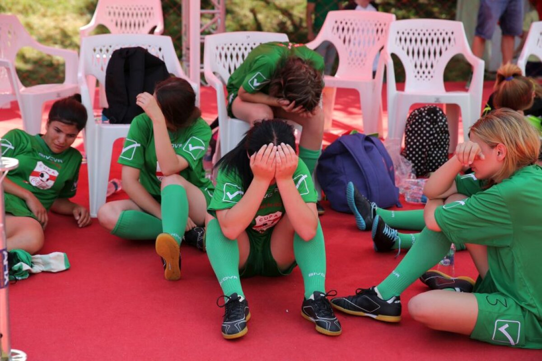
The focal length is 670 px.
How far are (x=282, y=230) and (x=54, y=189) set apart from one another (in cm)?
127

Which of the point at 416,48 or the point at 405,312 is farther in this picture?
the point at 416,48

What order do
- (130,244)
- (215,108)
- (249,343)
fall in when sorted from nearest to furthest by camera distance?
(249,343), (130,244), (215,108)

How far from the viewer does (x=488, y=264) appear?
2.20 metres

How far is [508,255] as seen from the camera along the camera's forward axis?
2080 mm

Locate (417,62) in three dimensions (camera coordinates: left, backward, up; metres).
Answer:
(-1.04, -4.78, 0.84)

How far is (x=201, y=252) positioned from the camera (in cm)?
295

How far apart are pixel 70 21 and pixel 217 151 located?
5029mm

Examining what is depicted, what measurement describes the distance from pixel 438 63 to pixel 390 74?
1.86ft

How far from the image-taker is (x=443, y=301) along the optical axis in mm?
2098

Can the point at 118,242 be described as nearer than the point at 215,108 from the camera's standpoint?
Yes

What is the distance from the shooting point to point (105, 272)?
107 inches

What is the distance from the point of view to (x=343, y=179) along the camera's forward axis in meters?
3.51

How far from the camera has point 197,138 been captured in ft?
9.71

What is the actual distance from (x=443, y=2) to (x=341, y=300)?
7122 millimetres

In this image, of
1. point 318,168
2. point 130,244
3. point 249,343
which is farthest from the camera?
point 318,168

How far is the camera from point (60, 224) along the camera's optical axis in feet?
10.7

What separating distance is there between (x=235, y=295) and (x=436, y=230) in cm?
70

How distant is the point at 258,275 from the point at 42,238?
3.09 feet

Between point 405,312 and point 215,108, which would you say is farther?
point 215,108

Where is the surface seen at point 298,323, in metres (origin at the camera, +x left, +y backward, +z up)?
(-0.09, -2.31, -0.49)

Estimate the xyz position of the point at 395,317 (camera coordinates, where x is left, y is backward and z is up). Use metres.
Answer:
(-0.43, -2.29, -0.47)

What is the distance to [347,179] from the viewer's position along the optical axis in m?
3.51
